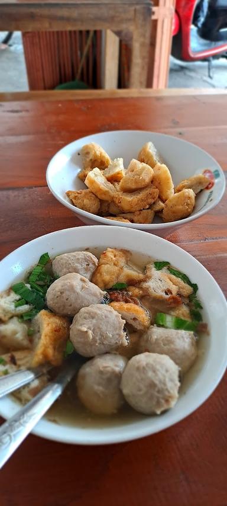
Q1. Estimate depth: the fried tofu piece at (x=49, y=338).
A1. About 0.391 m

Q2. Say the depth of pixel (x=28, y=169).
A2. About 0.623 m

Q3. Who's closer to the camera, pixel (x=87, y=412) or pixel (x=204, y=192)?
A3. Pixel (x=87, y=412)

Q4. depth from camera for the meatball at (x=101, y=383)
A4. About 0.366 m

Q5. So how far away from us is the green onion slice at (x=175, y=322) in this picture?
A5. About 0.415 m

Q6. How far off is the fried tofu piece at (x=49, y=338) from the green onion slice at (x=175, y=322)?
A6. About 0.090 m

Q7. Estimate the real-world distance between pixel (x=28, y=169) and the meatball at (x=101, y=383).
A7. About 0.320 m

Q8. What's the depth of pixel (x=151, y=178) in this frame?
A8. About 0.526 m

